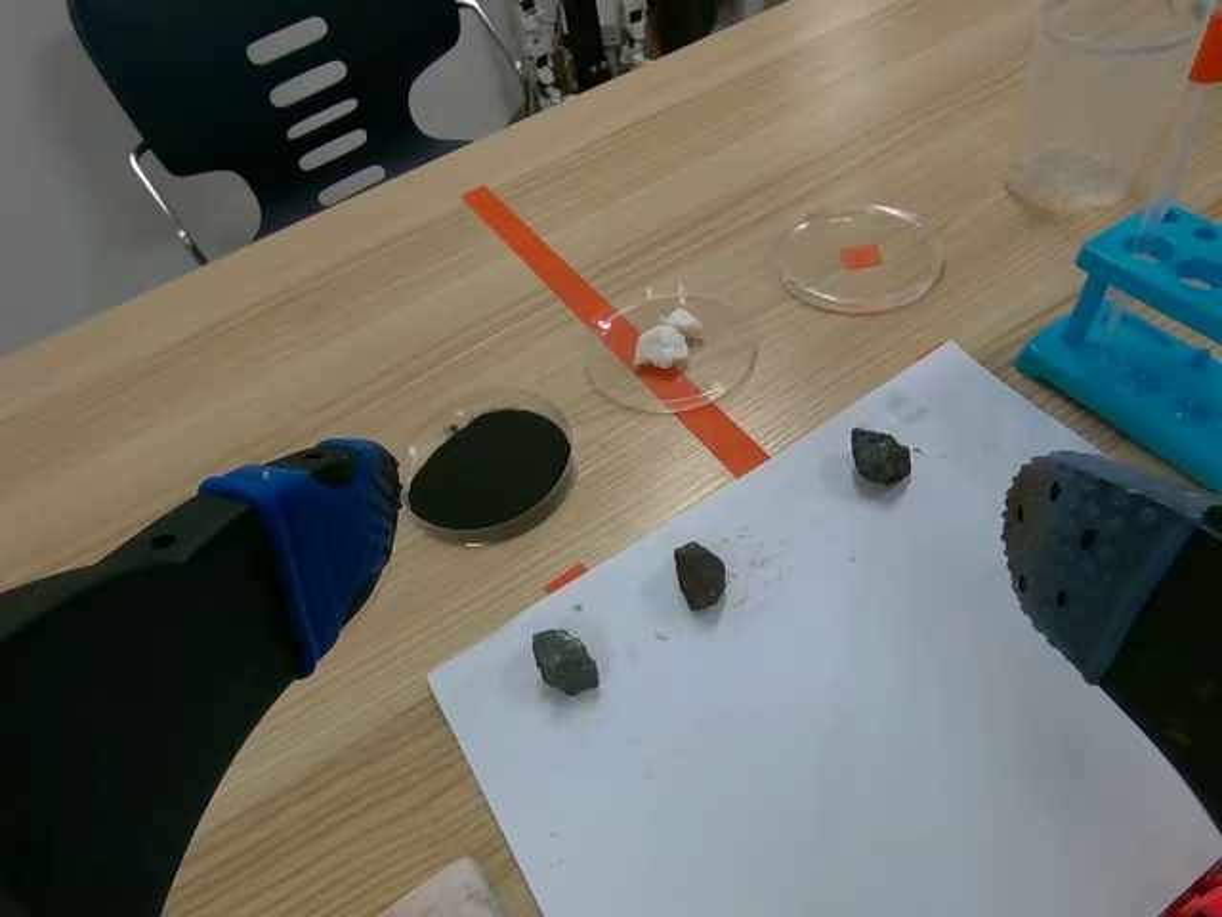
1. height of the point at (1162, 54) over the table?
86 millimeters
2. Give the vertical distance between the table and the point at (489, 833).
0 millimeters
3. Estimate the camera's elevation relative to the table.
281 millimeters
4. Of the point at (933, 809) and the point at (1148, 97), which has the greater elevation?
the point at (1148, 97)
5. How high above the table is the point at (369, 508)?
200 millimeters
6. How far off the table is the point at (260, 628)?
209 millimeters
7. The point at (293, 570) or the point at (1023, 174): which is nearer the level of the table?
the point at (1023, 174)
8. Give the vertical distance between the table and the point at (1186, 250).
72 millimeters
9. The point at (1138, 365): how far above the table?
16 millimeters
